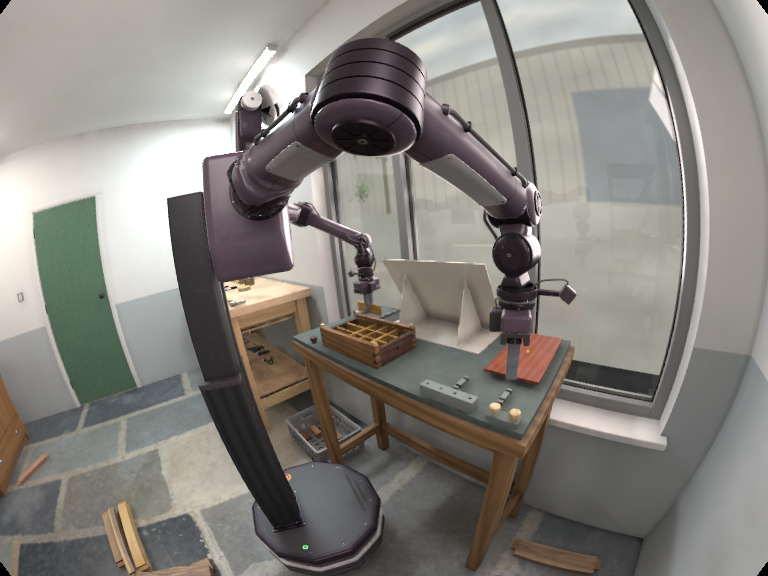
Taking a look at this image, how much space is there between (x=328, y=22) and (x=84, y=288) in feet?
9.943

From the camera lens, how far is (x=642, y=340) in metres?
1.704

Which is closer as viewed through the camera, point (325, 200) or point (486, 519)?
point (486, 519)

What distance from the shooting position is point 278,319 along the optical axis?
176.1 cm

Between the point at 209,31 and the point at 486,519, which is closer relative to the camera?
the point at 486,519

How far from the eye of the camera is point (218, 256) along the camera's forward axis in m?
0.499

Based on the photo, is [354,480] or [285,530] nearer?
[285,530]

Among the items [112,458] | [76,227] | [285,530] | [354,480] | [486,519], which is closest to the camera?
[486,519]

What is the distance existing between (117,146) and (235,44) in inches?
66.13

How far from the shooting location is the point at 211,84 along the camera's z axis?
5.530 feet

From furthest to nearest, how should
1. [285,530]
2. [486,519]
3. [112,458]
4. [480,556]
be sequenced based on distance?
[112,458]
[285,530]
[480,556]
[486,519]

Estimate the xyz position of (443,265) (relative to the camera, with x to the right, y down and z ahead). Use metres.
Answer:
(0.187, -0.071, 0.878)

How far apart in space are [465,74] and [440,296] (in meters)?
2.660

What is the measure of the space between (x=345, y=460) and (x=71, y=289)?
2939mm

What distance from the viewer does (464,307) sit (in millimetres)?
871

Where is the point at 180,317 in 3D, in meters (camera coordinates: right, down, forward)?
(-2.118, 0.307, 2.421)

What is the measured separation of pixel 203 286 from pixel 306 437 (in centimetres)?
135.9

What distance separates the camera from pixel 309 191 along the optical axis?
1.561m

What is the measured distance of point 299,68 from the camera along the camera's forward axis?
139.1 cm

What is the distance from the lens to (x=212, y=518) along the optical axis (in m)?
0.898

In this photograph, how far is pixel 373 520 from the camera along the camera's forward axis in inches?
30.65

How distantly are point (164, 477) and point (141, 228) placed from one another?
2243mm

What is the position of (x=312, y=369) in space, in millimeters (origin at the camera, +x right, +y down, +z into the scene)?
(-286, 327, 1083)
